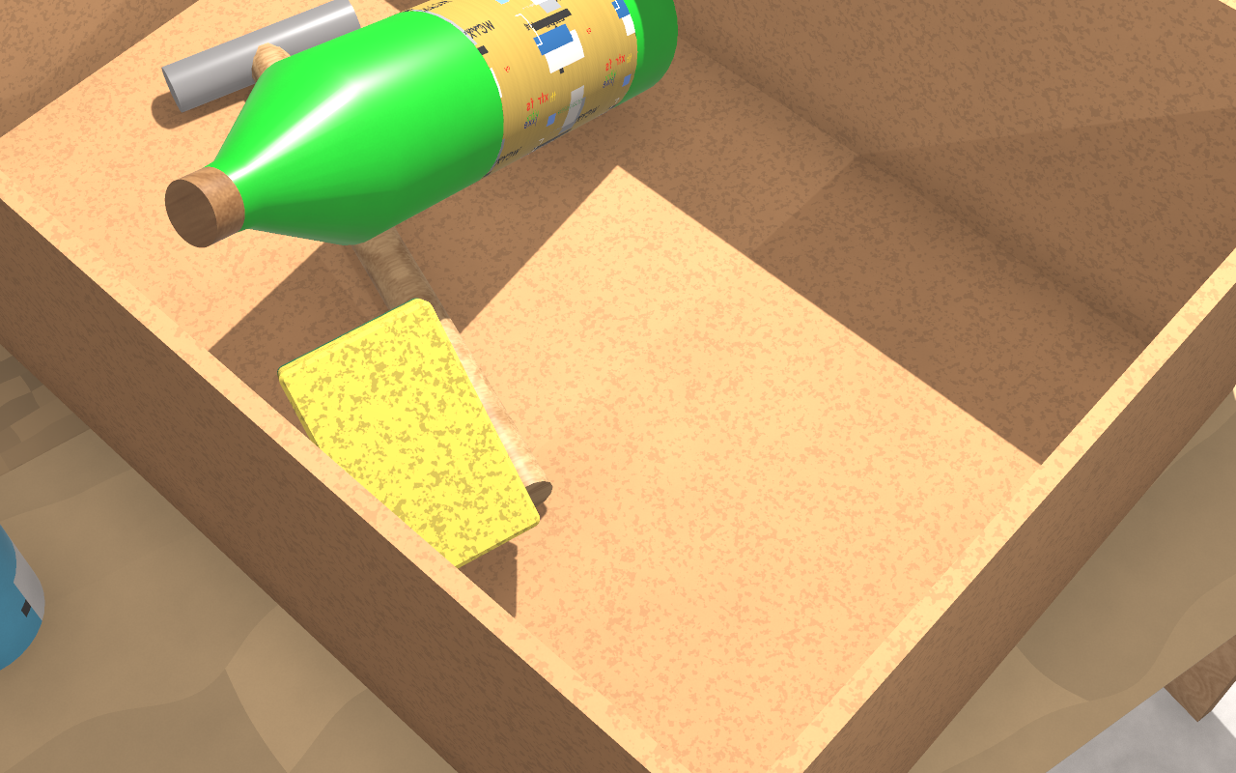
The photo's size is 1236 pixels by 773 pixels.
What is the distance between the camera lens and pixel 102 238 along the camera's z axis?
0.877 meters

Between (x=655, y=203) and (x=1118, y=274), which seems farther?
(x=655, y=203)

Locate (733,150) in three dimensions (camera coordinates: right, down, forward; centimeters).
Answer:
(6.3, -13.0, 90.5)

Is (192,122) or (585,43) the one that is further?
(192,122)

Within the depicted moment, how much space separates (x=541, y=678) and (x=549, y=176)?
1.424 feet

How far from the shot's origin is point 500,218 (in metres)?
0.881

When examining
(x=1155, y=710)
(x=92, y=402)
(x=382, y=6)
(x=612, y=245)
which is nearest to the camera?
(x=92, y=402)

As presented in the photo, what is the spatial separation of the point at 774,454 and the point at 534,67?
8.64 inches

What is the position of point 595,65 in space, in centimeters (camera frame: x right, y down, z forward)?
(-1.1, -16.1, 82.4)

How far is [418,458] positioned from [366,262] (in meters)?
0.163

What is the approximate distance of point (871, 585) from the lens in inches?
30.12

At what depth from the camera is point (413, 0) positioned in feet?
3.175

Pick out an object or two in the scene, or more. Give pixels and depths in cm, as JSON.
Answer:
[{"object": "bottle", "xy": [417, 113], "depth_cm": 72.4}]

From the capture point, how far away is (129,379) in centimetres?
66.6

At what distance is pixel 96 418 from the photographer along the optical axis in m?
0.787

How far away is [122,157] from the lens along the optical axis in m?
0.906

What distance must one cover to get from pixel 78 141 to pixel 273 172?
275 millimetres

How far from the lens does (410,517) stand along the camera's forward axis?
2.360 feet
